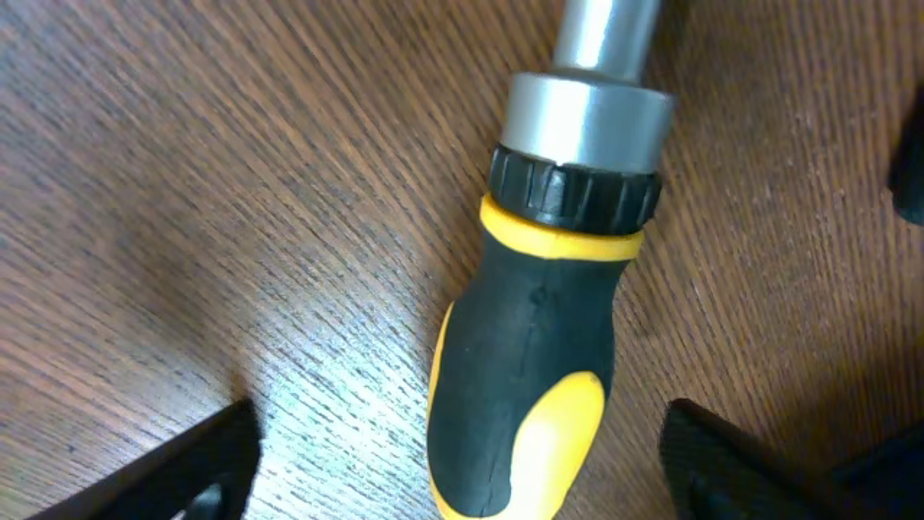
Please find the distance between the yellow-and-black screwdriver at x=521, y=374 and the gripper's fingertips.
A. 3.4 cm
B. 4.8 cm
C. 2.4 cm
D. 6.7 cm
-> A
